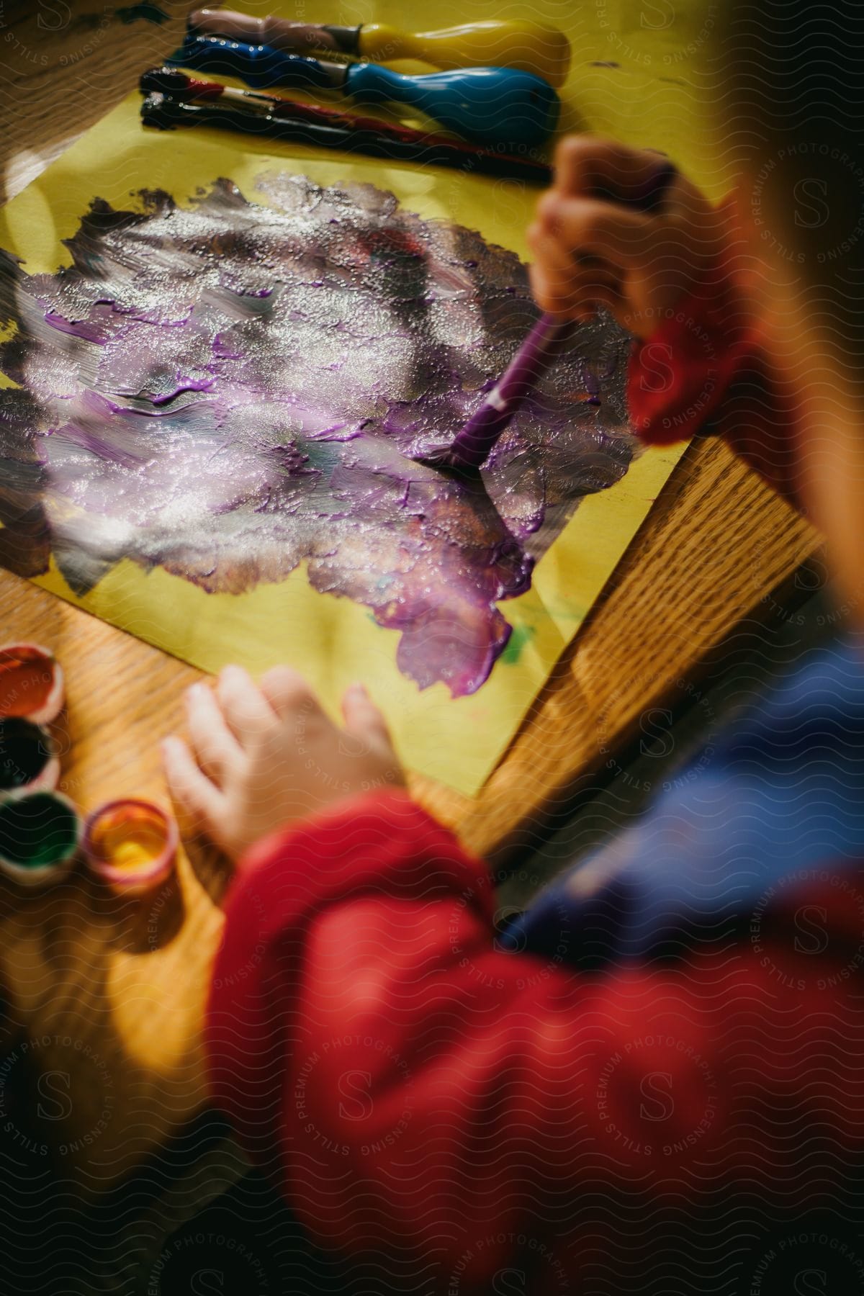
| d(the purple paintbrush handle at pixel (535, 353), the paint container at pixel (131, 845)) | 23.0 centimetres |
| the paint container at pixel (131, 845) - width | 2.9 centimetres |
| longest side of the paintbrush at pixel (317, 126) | 19.2 centimetres |
